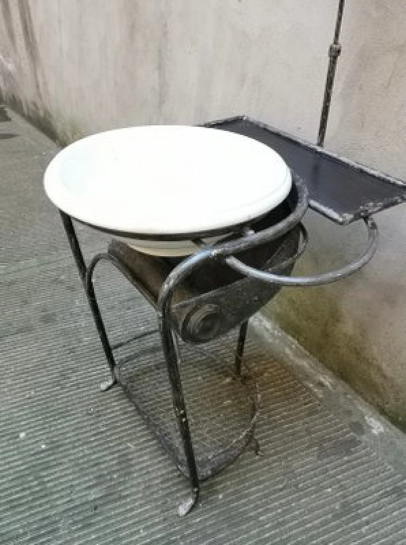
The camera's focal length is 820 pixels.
> Estimate the camera's range to the white ceramic basin.
about 1.57 metres
> Give the 3D distance separating the point at [286, 87] and the metal frame near [171, 335].
about 0.79 metres
> What's the camera's distance to the metal frame?
about 1.53 metres
